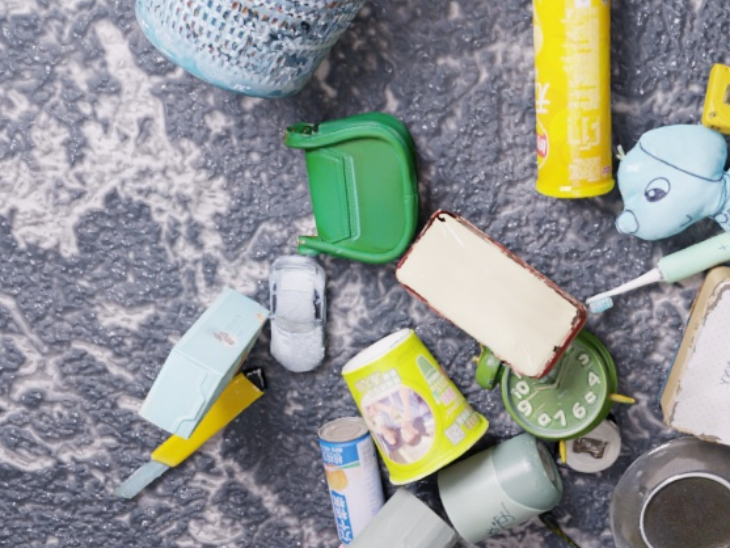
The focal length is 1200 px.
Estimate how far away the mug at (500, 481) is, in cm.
122.8
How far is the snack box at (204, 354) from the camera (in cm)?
110.7
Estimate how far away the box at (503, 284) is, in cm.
110.5
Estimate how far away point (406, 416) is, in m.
1.114
